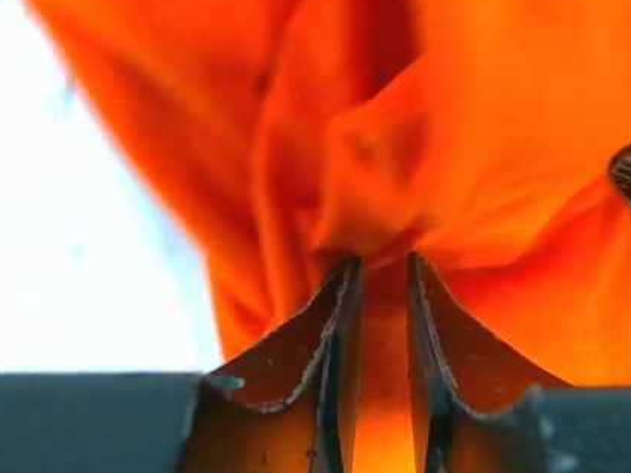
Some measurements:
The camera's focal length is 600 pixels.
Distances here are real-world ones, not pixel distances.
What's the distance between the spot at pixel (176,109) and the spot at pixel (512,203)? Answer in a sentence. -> In the real scene, the spot at pixel (176,109) and the spot at pixel (512,203) are separated by 83 mm, point to point.
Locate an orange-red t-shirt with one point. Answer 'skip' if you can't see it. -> (500,62)
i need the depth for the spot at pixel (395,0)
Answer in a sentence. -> In this image, the depth of the spot at pixel (395,0) is roughly 121 mm.
